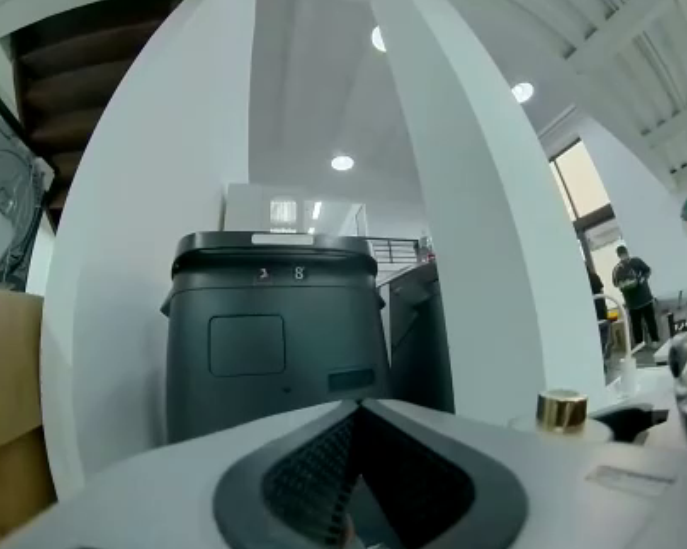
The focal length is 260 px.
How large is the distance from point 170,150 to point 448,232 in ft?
3.037

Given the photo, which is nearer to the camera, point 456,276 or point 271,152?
point 456,276

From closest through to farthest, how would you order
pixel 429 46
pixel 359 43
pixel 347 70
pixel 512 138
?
pixel 512 138, pixel 429 46, pixel 359 43, pixel 347 70

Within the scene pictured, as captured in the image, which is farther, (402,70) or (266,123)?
(266,123)

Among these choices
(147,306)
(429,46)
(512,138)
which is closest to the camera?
(512,138)

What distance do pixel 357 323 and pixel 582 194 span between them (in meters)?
6.141

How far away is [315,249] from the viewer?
55.2 centimetres

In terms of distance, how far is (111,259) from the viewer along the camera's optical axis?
0.478 m

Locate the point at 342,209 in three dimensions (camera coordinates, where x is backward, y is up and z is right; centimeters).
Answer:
(-619.7, 158.5, -2.3)

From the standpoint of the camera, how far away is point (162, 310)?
1.908 feet

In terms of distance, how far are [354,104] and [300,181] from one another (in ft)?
7.168

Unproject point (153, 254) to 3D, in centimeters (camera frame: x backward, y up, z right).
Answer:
(-69.5, 6.5, -58.4)

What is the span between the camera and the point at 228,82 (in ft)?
4.630

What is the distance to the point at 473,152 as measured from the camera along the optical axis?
446mm

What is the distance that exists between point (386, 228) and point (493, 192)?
5958mm

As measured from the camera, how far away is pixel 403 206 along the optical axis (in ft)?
20.488

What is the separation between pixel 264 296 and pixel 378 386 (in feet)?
1.101

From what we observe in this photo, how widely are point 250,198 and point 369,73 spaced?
3.807 metres

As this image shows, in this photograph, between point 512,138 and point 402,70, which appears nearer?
point 512,138

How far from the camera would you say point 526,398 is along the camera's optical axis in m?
0.329

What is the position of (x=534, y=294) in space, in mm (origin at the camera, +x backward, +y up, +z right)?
(-335, -30, 289)

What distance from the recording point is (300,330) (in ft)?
1.773

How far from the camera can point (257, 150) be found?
5016 millimetres
